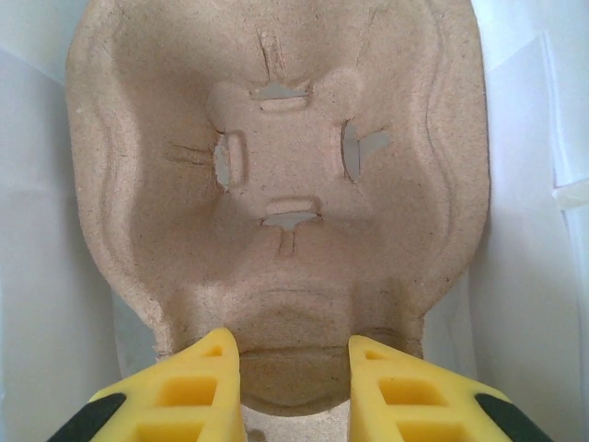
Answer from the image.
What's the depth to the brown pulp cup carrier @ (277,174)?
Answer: 0.119 m
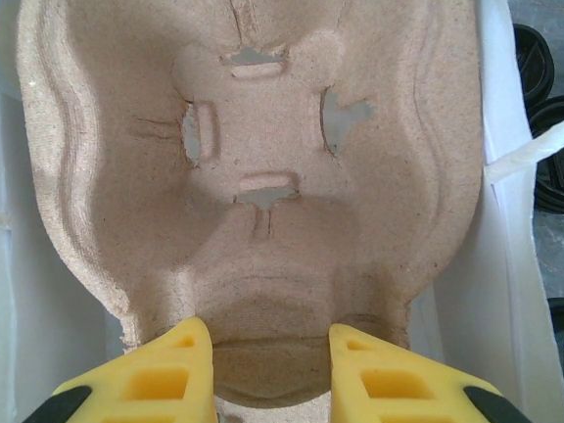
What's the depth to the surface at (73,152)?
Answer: 0.084 m
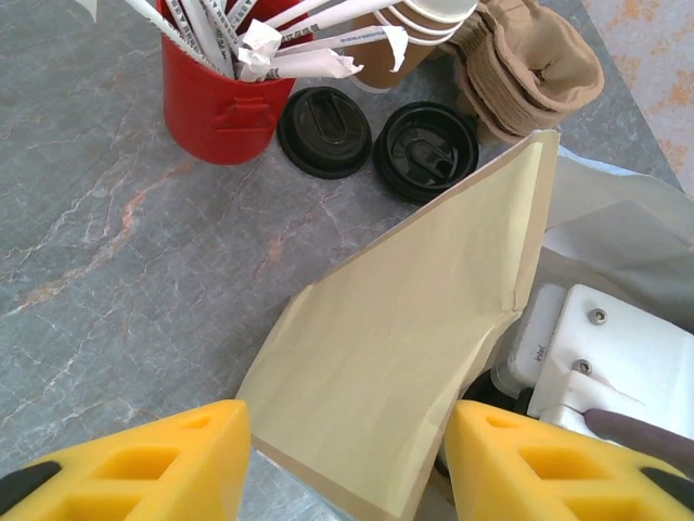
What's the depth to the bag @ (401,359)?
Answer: 0.115 m
